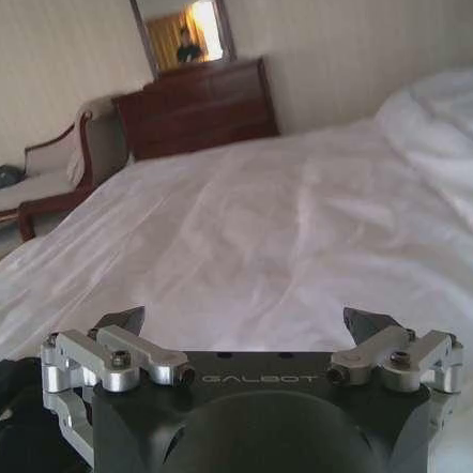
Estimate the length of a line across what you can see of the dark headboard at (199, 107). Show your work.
Real size ≈ 109.4 cm
Edge pixels: (123, 122), (270, 94)
Size in the image = √((270 − 123)² + (122 − 94)²) = 150 px
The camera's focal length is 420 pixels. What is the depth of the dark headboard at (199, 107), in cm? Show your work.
Distance = focal length × real size / size in the image = 420 × 109.4 / 150 = 306.3 cm
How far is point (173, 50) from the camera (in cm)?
326.6
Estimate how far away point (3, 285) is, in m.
0.911
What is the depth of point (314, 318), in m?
0.536
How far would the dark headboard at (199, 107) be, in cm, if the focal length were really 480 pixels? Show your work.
Distance = focal length × real size / size in the image = 480 × 109.4 / 150 = 350.1 cm
